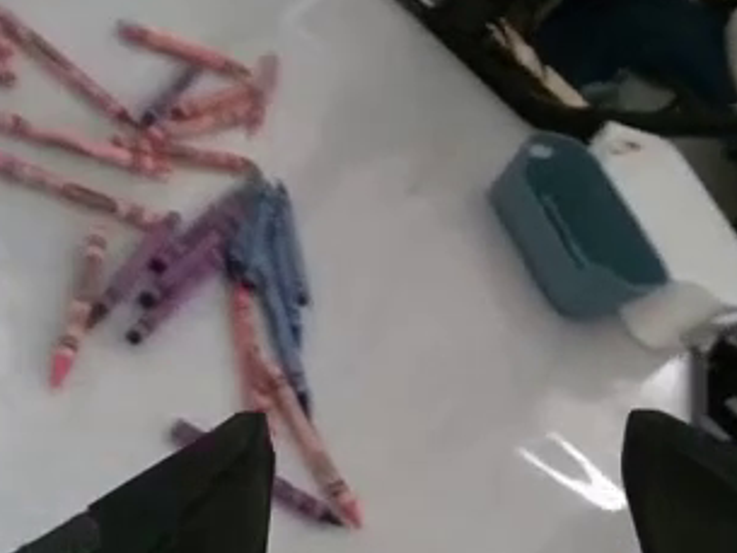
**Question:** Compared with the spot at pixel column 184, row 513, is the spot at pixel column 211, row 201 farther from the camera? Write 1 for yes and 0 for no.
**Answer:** 1

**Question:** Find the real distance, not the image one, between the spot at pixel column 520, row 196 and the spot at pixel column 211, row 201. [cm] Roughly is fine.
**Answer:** 27 centimetres.

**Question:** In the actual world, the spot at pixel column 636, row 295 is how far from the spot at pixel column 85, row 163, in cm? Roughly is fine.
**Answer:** 42 centimetres.

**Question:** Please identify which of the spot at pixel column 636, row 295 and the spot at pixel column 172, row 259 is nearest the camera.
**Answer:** The spot at pixel column 172, row 259.

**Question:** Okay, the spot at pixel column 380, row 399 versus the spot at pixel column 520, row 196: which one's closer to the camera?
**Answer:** The spot at pixel column 380, row 399.

